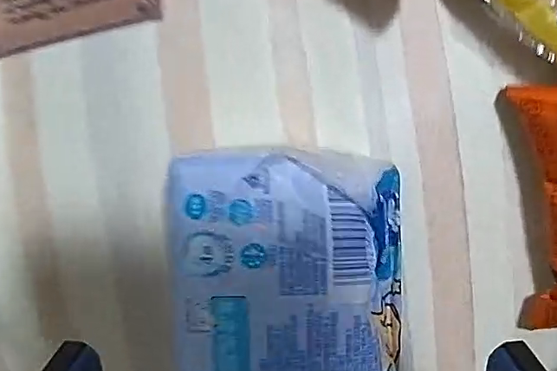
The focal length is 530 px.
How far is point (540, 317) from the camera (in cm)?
16.3
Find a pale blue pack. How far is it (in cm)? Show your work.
Pixel: (288, 302)
Opposite edges: (172, 307), (401, 303)
Size in the image = √((401 - 172)² + (307 - 303)²) = 229 px
True size ≈ 6.8 cm
Distance = focal length · true size / size in the image = 530 · 6.8 / 229 = 15.7 cm
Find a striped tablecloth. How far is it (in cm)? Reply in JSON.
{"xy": [288, 59], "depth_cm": 16.2}
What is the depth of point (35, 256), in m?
0.169
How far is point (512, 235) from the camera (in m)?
0.164
